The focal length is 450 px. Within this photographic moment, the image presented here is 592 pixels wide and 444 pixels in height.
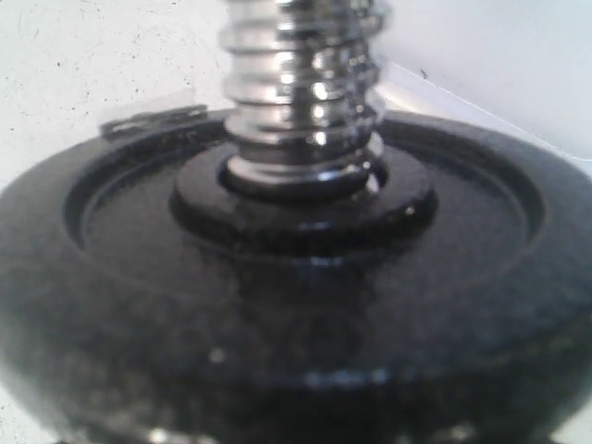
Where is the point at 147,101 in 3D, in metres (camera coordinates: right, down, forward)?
(-0.071, -0.048, 0.221)

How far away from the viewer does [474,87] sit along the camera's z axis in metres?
0.222

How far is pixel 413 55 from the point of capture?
0.719 ft

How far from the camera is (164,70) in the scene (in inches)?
8.75

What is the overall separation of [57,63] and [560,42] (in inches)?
9.48

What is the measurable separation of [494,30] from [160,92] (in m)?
0.163

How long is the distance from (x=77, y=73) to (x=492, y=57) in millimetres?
199

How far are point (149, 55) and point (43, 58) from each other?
4.9cm

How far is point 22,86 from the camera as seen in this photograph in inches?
8.52

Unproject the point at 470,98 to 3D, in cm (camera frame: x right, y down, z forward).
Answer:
(8.6, -5.0, 22.3)

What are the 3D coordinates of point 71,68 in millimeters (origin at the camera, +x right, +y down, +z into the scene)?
(-106, -63, 220)

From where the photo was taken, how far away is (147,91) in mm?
221

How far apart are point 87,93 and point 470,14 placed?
0.612 feet

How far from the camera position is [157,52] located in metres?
0.223

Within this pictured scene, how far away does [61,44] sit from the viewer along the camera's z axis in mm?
220

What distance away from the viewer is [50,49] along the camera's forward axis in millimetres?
220

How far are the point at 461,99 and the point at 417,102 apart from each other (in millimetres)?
23

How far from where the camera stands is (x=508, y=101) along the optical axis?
0.224 metres
